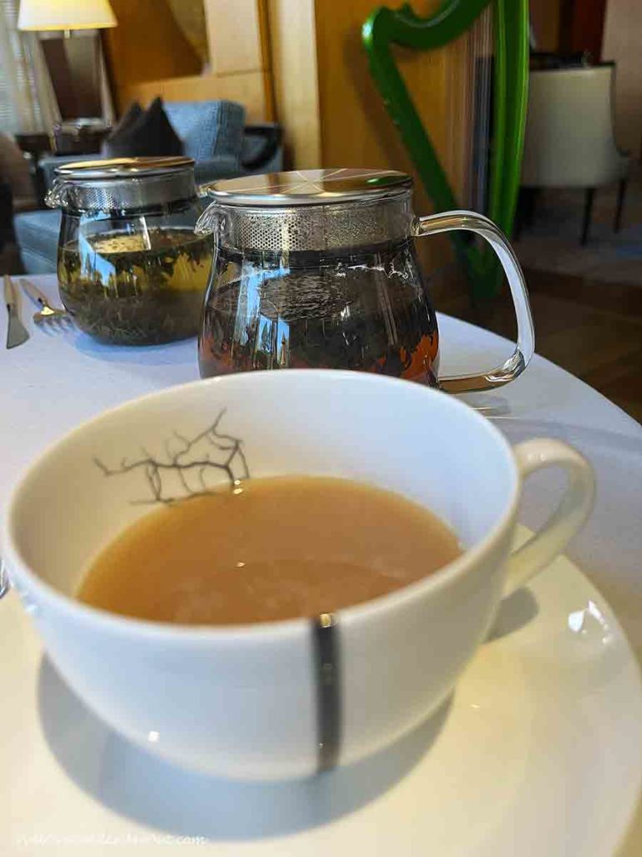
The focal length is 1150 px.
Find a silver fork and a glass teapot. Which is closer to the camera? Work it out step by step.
Silver fork: at (44, 306), depth ~ 73.7 cm
Glass teapot: at (334, 278), depth ~ 51.8 cm
Comparison: 51.8 < 73.7
Closer: glass teapot
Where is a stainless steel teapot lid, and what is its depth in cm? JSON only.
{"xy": [309, 210], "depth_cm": 49.7}
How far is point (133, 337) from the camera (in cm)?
65.8
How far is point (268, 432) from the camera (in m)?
0.45
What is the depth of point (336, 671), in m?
0.35
